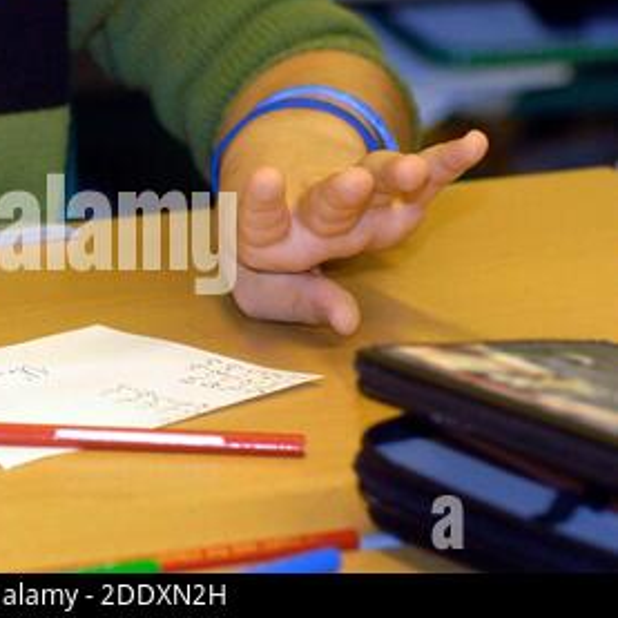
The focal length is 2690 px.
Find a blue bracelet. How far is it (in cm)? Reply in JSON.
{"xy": [313, 103], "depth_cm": 109.6}
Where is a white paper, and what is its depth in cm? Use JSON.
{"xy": [54, 389], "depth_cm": 86.5}
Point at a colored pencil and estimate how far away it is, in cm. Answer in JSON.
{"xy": [54, 436], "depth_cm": 81.9}
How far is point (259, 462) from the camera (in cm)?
81.1
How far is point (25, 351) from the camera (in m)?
0.91
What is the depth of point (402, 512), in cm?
75.1
